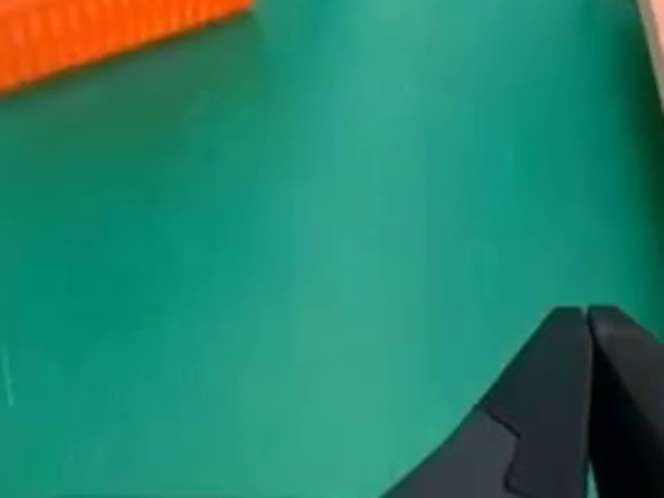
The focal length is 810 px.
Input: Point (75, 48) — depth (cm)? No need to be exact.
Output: 35 cm.
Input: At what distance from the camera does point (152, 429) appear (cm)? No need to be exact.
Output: 30 cm.
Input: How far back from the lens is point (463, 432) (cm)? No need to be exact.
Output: 7 cm.
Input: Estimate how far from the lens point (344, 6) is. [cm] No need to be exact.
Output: 40 cm.
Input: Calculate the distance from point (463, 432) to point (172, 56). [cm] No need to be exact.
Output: 33 cm.
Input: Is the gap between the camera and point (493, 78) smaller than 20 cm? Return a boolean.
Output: False
